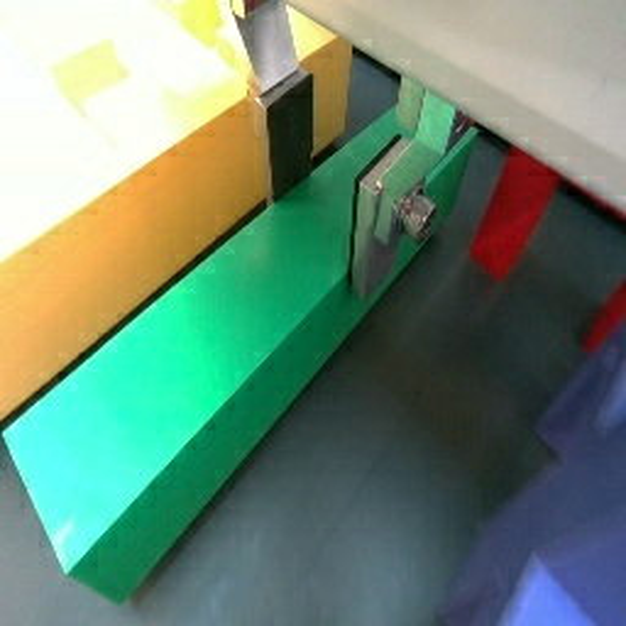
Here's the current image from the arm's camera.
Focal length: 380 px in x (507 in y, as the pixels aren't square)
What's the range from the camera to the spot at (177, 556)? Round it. 13 centimeters
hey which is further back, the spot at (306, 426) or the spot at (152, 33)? the spot at (152, 33)
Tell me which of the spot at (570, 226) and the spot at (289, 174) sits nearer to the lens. the spot at (289, 174)
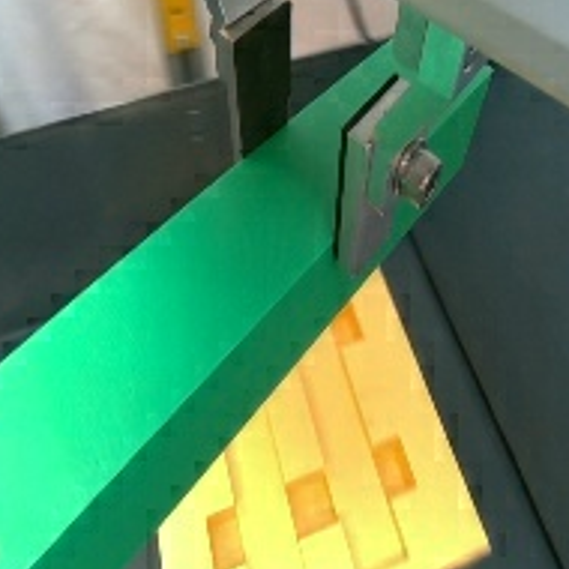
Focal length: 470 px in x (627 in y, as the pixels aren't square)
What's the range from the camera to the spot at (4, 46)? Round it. 48 centimeters
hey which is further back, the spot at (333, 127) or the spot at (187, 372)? the spot at (333, 127)
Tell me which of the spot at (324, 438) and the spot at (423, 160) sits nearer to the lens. the spot at (423, 160)
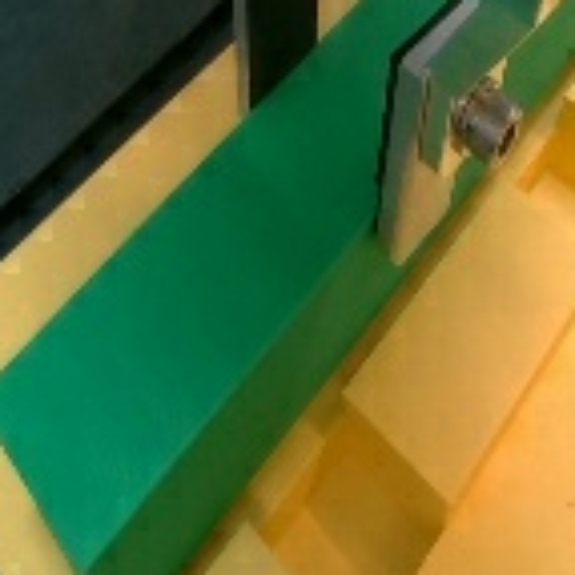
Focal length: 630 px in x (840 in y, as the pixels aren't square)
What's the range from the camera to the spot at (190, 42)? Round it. 30 centimeters
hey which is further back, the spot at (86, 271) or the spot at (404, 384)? the spot at (86, 271)
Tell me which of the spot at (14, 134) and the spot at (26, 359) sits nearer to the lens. the spot at (26, 359)
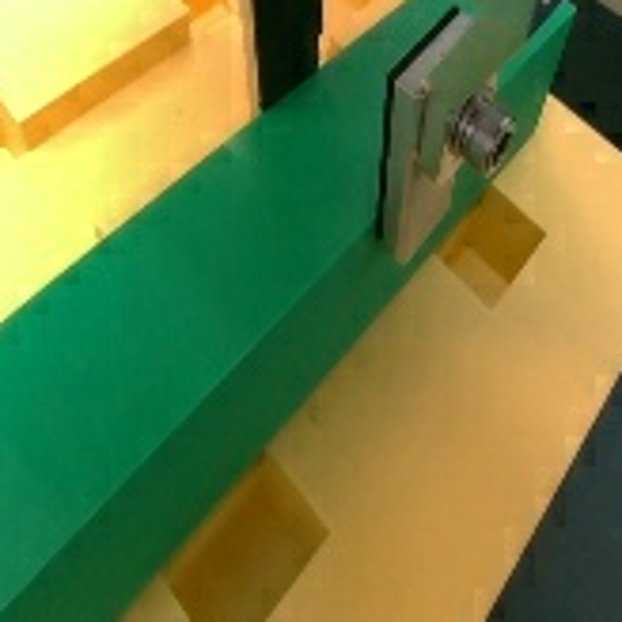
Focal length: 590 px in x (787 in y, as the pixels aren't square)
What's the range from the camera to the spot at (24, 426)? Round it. 10 centimeters
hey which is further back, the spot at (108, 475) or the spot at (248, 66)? the spot at (248, 66)
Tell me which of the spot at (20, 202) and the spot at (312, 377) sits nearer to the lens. the spot at (312, 377)
